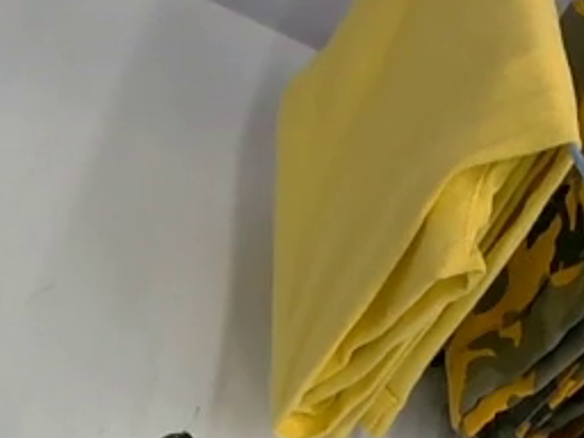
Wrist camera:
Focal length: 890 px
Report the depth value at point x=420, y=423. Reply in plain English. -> The scene depth at point x=420, y=423 is 59.4cm.
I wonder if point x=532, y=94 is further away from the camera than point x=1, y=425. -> no
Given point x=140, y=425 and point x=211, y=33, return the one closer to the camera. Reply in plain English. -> Between point x=140, y=425 and point x=211, y=33, the one that comes first in depth is point x=140, y=425.
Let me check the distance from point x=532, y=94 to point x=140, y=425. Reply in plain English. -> The actual distance between point x=532, y=94 and point x=140, y=425 is close to 30.7cm.
